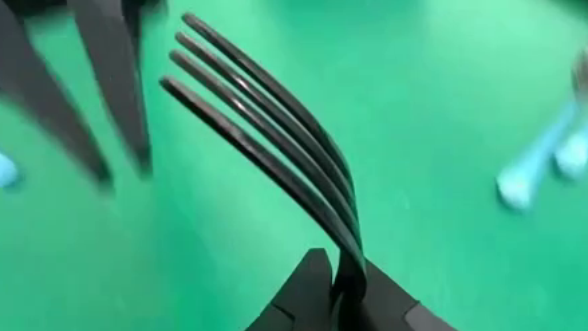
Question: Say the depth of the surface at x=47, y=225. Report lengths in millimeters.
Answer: 280 millimeters

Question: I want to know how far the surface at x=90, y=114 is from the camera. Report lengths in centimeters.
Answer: 34.0 centimeters

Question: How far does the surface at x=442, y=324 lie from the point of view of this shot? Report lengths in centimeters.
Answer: 6.5 centimeters

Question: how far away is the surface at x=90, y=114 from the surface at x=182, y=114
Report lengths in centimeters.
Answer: 7.3 centimeters

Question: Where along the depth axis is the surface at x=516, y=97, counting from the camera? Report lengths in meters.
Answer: 0.349 meters

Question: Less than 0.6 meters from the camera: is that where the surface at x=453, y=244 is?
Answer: yes

